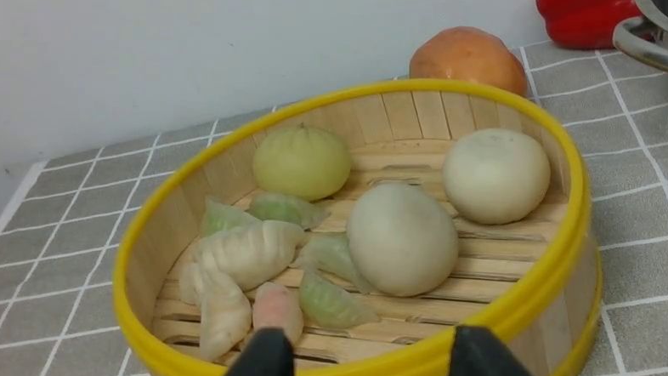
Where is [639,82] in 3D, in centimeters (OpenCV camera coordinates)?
(19.0, -6.6, 47.5)

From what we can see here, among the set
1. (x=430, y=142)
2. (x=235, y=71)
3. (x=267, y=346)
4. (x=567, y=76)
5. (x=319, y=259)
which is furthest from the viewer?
(x=235, y=71)

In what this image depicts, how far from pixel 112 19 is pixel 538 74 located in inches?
12.06

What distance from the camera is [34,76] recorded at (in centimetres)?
59.2

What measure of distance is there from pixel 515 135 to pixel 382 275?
0.301 feet

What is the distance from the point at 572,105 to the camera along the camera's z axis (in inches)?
18.70

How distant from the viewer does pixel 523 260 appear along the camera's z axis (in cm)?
33.4

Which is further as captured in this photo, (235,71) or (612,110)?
(235,71)

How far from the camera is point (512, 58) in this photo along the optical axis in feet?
1.50

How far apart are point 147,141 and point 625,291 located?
387mm

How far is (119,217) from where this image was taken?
0.52m

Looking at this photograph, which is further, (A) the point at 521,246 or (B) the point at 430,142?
(B) the point at 430,142

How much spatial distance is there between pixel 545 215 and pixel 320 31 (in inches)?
10.71

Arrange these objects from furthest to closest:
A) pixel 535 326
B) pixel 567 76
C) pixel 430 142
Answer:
pixel 567 76
pixel 430 142
pixel 535 326

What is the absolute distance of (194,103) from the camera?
60.3 centimetres

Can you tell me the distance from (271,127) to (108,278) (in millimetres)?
135

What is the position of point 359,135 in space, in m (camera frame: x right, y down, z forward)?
(0.015, -0.030, 0.438)

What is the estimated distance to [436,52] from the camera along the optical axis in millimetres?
469

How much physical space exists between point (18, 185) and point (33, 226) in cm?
12.8

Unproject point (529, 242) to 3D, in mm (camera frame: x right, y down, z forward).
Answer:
(89, 24, 345)

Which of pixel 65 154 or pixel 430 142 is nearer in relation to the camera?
pixel 430 142

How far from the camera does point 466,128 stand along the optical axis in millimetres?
409

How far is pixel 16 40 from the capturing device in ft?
1.89
